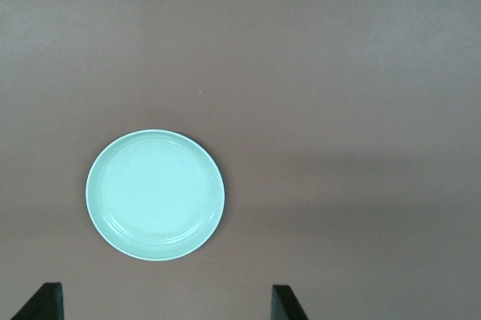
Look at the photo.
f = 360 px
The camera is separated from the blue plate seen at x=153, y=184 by 527 millimeters.
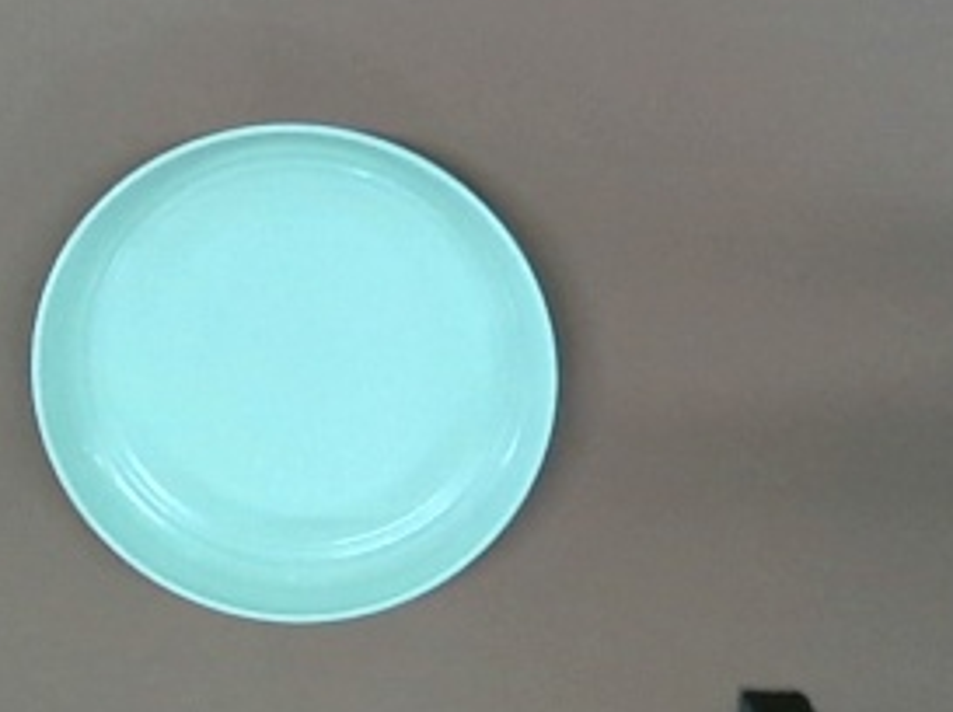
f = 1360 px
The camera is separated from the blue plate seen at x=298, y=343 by 530 millimeters.
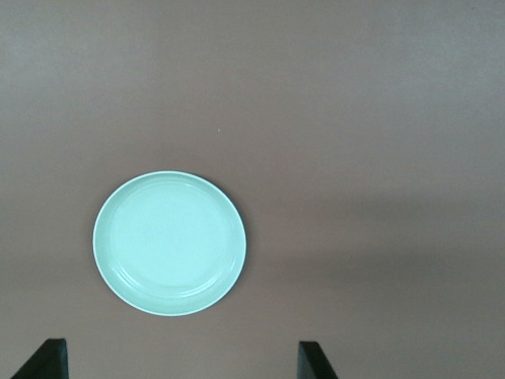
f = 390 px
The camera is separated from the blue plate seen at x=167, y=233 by 528 millimeters.
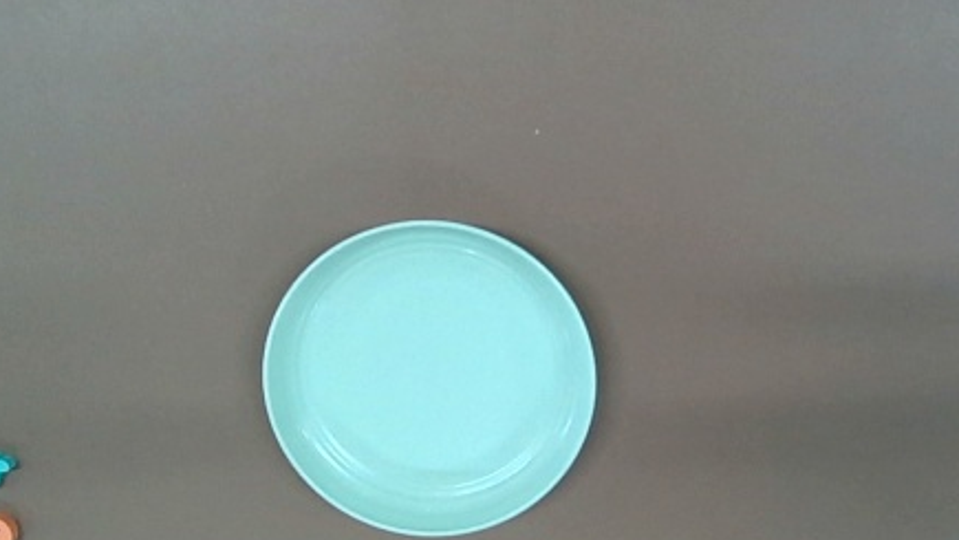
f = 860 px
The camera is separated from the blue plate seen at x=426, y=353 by 527 millimeters.
